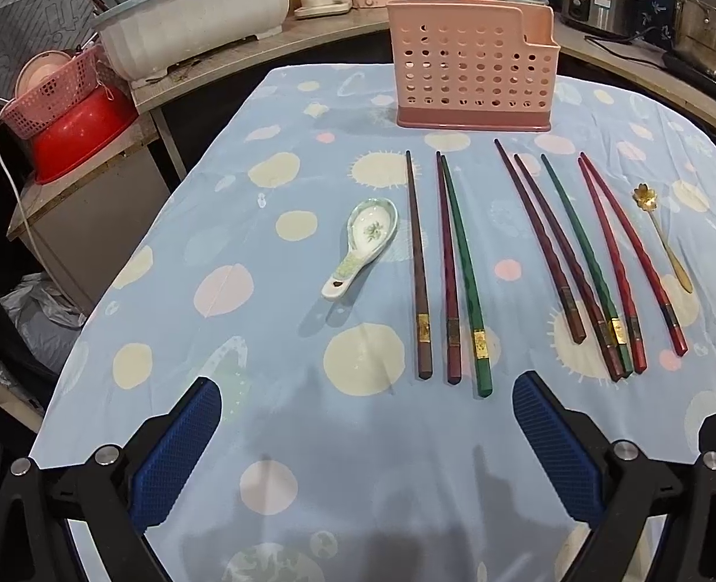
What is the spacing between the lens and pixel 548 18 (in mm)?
281

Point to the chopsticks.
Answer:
(564, 248)

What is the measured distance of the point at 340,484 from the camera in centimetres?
16.1

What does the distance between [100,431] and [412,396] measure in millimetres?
200

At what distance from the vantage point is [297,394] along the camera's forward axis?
0.195 meters

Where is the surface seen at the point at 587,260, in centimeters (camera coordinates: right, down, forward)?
(17.2, -2.0, 23.2)

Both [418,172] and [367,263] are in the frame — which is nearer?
[367,263]

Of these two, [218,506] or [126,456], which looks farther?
[218,506]

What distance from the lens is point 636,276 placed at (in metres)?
0.218

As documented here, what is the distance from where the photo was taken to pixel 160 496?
0.068 m

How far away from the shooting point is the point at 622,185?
0.279 metres

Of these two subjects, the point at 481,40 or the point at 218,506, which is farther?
the point at 481,40

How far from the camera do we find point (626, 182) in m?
0.283

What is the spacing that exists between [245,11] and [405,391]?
72.5 cm

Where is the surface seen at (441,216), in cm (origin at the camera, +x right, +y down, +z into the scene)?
(6.6, -5.9, 27.8)

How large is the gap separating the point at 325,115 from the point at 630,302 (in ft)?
1.291

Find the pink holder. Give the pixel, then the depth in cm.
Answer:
(473, 66), 31.1 cm

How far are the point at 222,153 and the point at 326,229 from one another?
19.9 centimetres

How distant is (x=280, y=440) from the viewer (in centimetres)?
17.8

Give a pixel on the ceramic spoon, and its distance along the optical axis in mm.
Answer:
(364, 245), 267 mm
